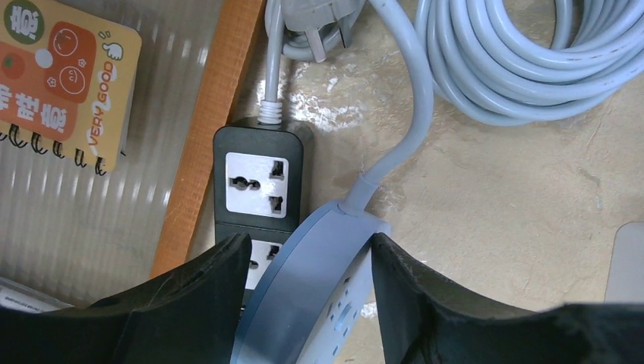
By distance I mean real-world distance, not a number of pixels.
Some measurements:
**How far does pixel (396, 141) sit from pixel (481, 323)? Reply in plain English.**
16.3 cm or so.

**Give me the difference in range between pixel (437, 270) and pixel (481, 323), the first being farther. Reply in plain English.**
Roughly 17.6 cm farther from the camera.

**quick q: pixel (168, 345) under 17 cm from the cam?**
Yes.

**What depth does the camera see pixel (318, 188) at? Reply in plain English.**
Around 21.1 cm.

